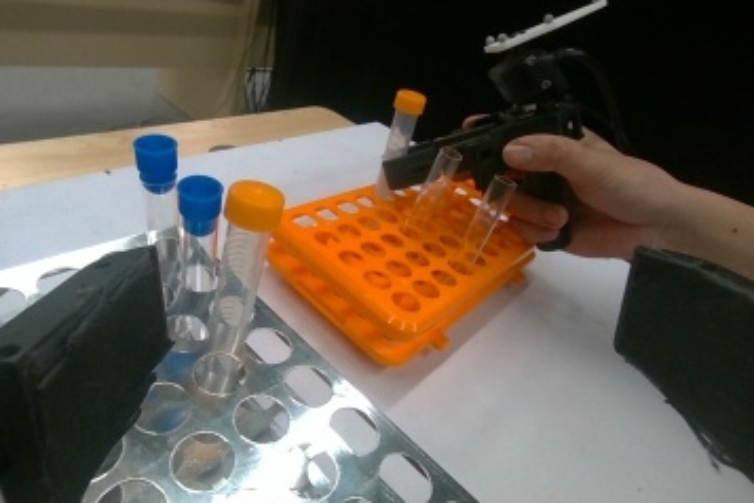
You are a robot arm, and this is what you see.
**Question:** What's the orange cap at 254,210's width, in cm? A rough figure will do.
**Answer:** 2cm

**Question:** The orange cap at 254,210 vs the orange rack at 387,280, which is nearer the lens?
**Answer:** the orange cap

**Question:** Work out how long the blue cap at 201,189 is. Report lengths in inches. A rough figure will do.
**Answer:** 1in

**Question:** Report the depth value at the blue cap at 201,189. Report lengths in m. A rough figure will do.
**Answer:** 0.17m

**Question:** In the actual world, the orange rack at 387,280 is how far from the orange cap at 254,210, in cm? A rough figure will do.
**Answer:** 14cm

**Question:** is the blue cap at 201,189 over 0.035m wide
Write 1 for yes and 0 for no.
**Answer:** 0

